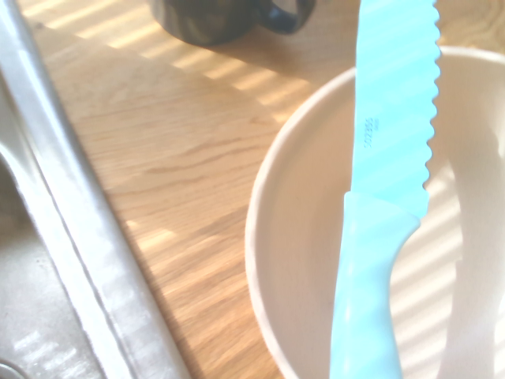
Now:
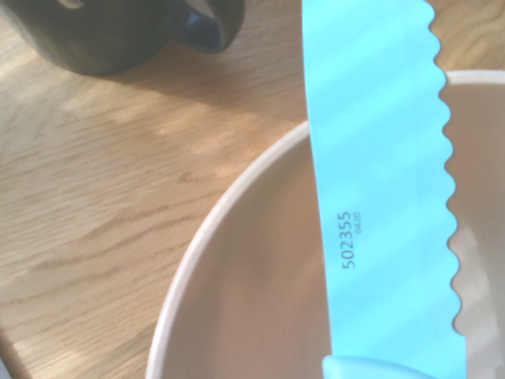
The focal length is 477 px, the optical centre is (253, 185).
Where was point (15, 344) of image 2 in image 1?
[127, 222]
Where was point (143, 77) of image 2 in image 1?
[230, 49]
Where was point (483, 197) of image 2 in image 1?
[465, 143]
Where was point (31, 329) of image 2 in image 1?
[140, 211]
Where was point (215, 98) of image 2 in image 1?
[280, 68]
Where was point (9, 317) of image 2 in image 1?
[126, 201]
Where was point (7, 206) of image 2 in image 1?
[131, 128]
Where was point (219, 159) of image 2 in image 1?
[279, 110]
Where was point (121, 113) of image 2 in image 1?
[213, 72]
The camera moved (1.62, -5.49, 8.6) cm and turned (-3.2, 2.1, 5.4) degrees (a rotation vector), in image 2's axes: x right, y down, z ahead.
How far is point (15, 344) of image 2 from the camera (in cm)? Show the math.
In image 1: (127, 222)
Lens distortion: small
Corrected for the turn = (127, 222) rotated by (3.2, -2.1, -5.4) degrees = (111, 208)
Parallax in y = 208 - 344 = -136 px
Pixels from centre = 208 - 185 = 23 px
Depth = (focal length * move down - pixels from centre * move ahead) / parallax = (477 * (-5.49) - 23 * 8.6) / (-136) = (-2618.73 - 197.8) / (-136) = -2816.53 / (-136) = 20.7 cm
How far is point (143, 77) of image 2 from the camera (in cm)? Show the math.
In image 1: (230, 49)
Lens distortion: small
Corrected for the turn = (230, 49) rotated by (3.2, -2.1, -5.4) degrees = (198, 23)
Parallax in x = 198 - 143 = 55 px
Pixels from centre = 198 - 253 = -55 px
Depth = (focal length * move right - pixels from centre * move ahead) / parallax = (477 * 1.62 - (-55) * 8.6) / 55 = (772.74 - (-473)) / 55 = 1245.74 / 55 = 22.6 cm
